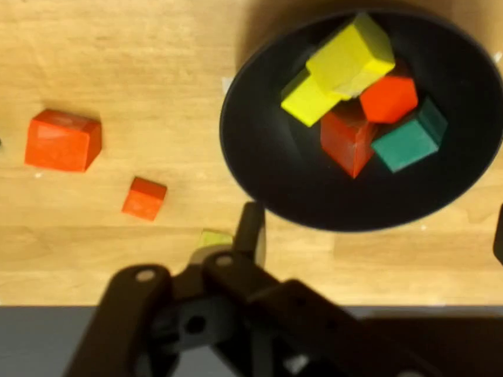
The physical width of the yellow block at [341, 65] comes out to 5 centimetres.
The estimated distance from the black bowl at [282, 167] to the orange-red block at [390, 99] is 9 centimetres.
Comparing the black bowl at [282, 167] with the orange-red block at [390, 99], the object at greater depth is the black bowl.
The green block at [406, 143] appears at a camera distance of 29 centimetres.
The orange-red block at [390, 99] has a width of 4 centimetres.
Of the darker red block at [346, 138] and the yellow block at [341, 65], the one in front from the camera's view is the yellow block.
